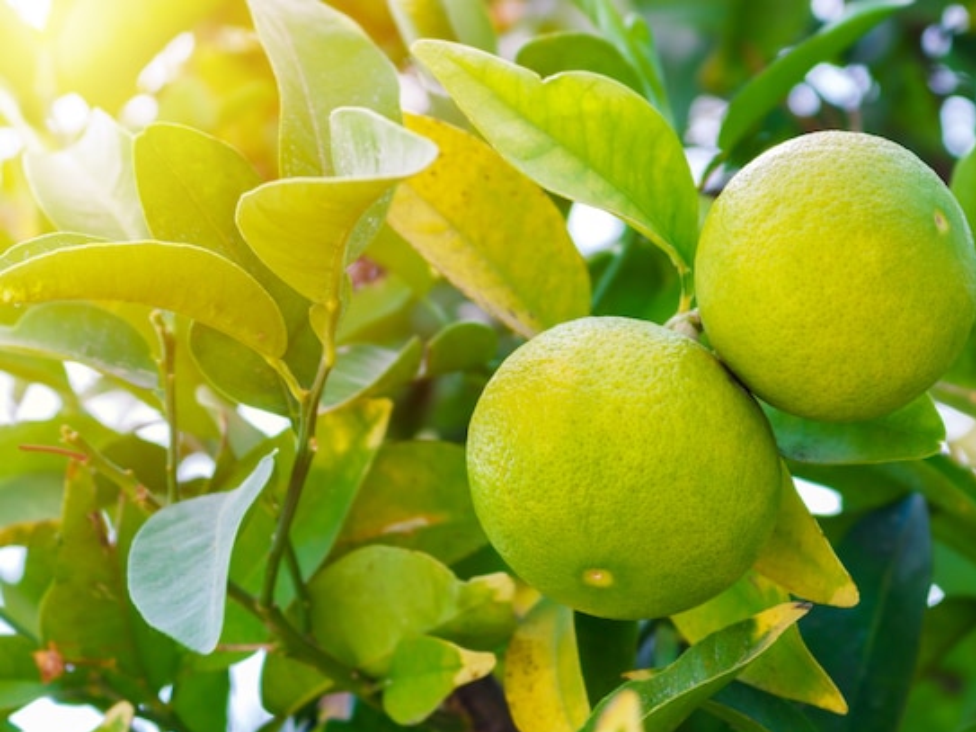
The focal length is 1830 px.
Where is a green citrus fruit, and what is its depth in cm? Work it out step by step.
Pixel: (622, 468)
Opposite edges: (489, 382), (755, 554)
Apparent span = √((755 - 489)² + (554 - 382)²) = 317 px
Real span ≈ 6.2 cm
Depth = focal length × real span / apparent span = 1830 × 6.2 / 317 = 35.8 cm
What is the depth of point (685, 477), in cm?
35.3
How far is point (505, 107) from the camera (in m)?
0.382
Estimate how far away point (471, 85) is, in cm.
37.9
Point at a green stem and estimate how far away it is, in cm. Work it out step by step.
Pixel: (299, 463)
Opposite edges: (266, 607), (335, 308)
Apparent span = √((335 - 266)² + (607 - 308)²) = 307 px
Real span ≈ 6.6 cm
Depth = focal length × real span / apparent span = 1830 × 6.6 / 307 = 39.3 cm
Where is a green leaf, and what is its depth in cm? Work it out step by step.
Pixel: (577, 141)
Opposite edges: (416, 44), (696, 216)
Apparent span = √((696 - 416)² + (216 - 44)²) = 329 px
Real span ≈ 6.9 cm
Depth = focal length × real span / apparent span = 1830 × 6.9 / 329 = 38.4 cm
